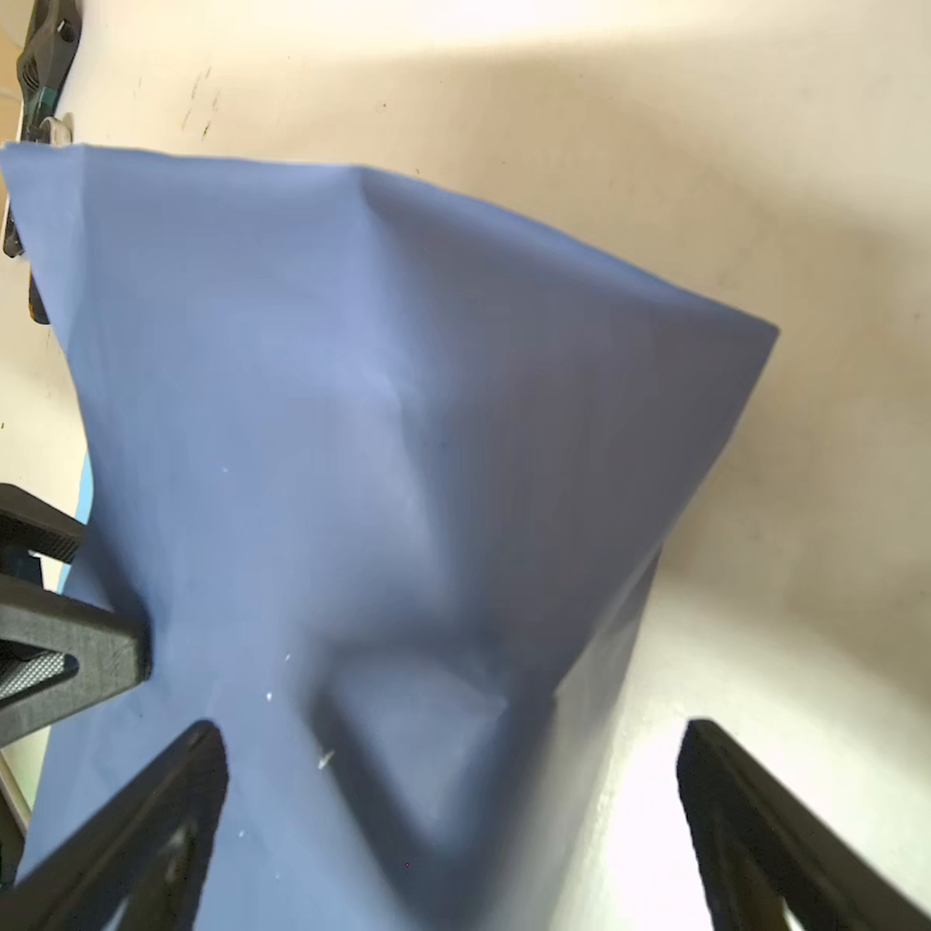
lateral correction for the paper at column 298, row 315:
Left
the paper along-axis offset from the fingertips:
0.033 m
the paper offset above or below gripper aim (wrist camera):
Up: 0.066 m
